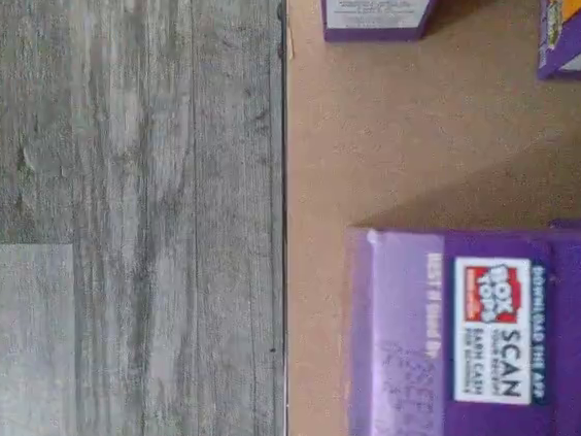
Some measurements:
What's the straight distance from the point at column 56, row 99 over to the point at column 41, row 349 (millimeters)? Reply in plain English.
About 155 millimeters, straight-line.
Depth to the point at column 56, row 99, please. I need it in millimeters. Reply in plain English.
Close to 392 millimeters.
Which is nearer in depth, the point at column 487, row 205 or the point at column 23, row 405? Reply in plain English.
Closer: the point at column 487, row 205
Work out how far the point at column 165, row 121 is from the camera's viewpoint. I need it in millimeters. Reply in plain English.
Estimated at 388 millimeters.
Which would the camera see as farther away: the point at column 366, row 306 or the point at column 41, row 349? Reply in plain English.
That's the point at column 41, row 349.
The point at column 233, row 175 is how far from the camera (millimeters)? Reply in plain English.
About 385 millimeters from the camera.
